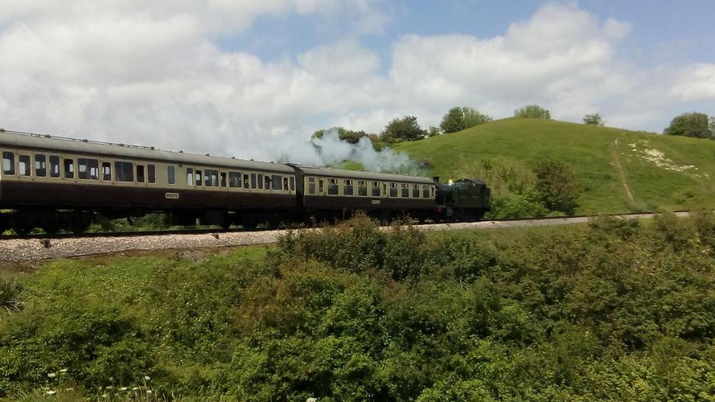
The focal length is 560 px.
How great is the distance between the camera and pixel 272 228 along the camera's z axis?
27748mm

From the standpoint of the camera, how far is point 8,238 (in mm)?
16277

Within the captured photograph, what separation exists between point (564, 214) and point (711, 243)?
120ft

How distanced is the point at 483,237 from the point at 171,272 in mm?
14395

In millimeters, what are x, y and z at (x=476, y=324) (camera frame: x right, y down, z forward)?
(2910, 3030, 13699)

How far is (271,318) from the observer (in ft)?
41.6

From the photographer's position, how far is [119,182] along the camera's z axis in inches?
782

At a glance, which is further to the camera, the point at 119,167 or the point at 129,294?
the point at 119,167

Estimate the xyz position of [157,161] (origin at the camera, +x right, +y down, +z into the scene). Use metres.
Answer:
(-7.47, -1.46, 21.20)

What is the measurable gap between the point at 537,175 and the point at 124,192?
147 ft

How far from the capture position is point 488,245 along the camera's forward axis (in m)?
19.1

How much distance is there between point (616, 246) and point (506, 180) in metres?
38.8

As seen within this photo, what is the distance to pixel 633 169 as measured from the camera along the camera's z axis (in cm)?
7722

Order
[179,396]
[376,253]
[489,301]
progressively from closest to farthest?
[179,396], [489,301], [376,253]

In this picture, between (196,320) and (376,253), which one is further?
(376,253)

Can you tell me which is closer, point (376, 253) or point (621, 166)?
point (376, 253)

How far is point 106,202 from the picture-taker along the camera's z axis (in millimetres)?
19529

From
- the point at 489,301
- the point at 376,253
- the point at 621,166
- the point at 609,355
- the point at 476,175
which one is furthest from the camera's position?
the point at 621,166

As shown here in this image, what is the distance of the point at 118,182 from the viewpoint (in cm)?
1984

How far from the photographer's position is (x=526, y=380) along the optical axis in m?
11.5

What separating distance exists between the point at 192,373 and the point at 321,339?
9.12ft

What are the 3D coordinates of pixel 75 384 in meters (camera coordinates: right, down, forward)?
(-4.62, 3.01, 9.24)

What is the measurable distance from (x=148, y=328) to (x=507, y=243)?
12.2m
